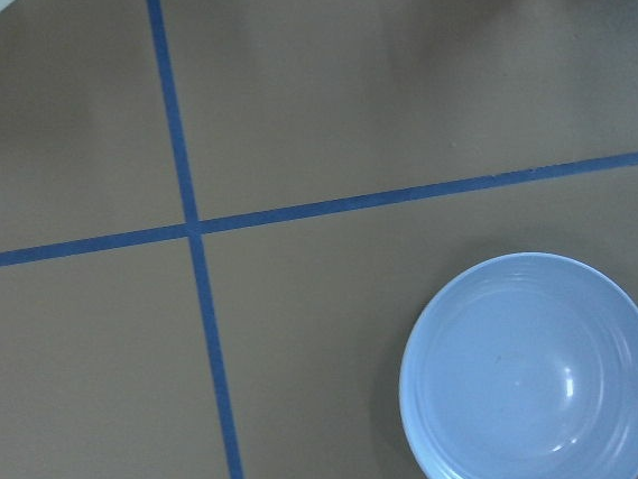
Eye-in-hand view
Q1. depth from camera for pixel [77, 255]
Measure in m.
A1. 0.370 meters

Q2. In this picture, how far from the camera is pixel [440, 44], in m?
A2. 0.408 meters

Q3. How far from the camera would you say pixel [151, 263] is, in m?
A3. 0.376 meters

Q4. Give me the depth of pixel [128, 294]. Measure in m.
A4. 0.374 meters

